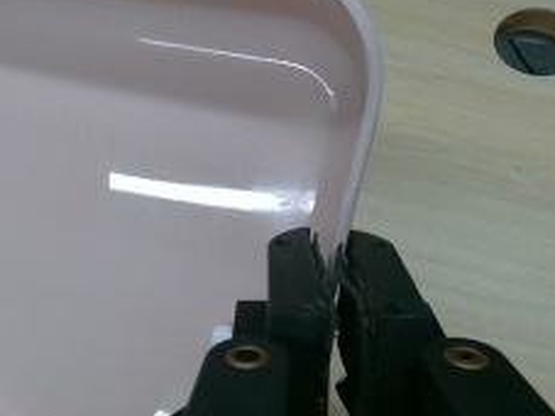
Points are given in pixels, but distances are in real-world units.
Please compute the straight-line distance between the spot at [458, 55] and the spot at [534, 299]. 0.149 metres
The spot at [231, 116] is how far from the camera? 0.188 metres
The spot at [458, 55]: more than 0.4 metres from the lens or not? no
distance from camera to the spot at [150, 167]? 0.194 metres
is the spot at [304, 409] further away than 0.18 metres from cam no
Has the spot at [534, 299] got more than 0.4 metres of space between it and the camera? no
Is the spot at [40, 128] further back in the scene than the spot at [514, 64]? no
